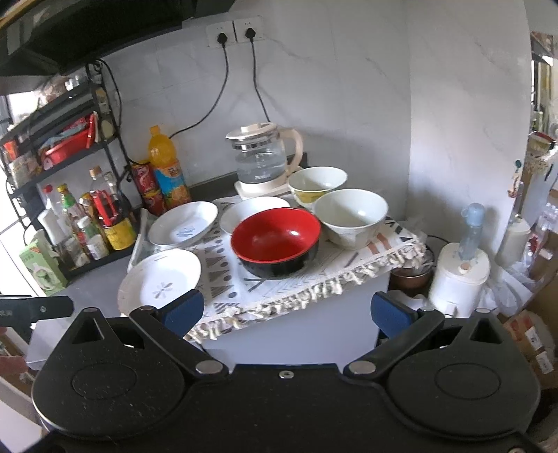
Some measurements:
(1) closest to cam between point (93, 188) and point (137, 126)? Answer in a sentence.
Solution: Of point (93, 188) and point (137, 126), the shallower in depth is point (93, 188).
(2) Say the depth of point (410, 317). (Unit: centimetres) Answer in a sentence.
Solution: Point (410, 317) sits 9.0 centimeters from the camera.
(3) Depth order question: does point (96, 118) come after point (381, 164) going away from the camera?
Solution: nope
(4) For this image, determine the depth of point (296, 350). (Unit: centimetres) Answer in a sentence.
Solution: Along the camera's viewing axis, point (296, 350) is 62.7 centimeters out.
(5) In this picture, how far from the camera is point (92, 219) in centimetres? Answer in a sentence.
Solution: Looking through the camera, point (92, 219) is about 57.7 centimeters away.
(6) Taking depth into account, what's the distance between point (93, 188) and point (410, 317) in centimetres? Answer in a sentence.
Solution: The 3D distance between point (93, 188) and point (410, 317) comes to 71.5 centimeters.
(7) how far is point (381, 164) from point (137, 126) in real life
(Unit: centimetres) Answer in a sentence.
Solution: The direct distance between point (137, 126) and point (381, 164) works out to 97.4 centimeters.
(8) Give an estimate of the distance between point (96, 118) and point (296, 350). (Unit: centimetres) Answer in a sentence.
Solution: The distance separating point (96, 118) and point (296, 350) is roughly 78.7 centimeters.
